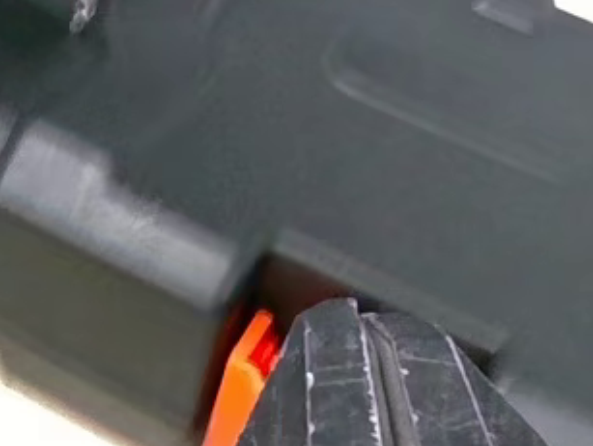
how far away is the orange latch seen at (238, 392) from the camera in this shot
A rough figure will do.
Approximately 11 centimetres.
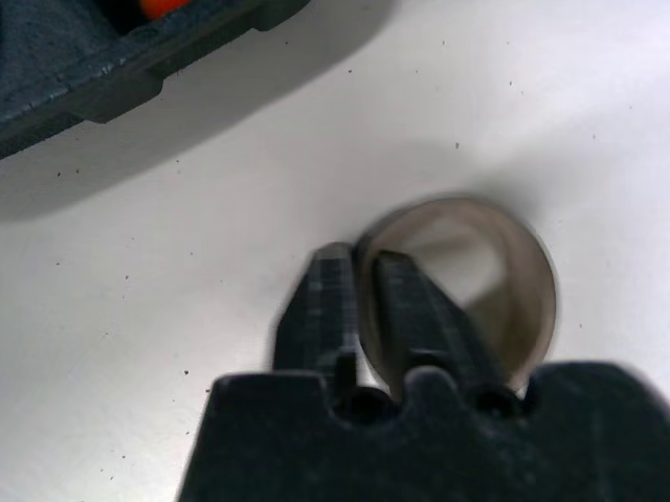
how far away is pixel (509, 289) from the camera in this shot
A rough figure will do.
Approximately 12 centimetres.
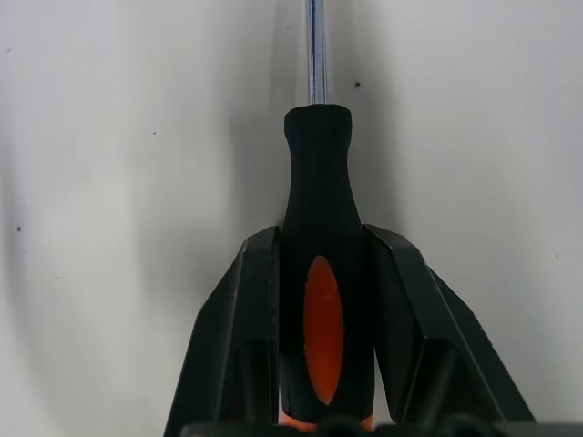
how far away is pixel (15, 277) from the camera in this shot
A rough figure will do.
Approximately 10 centimetres.
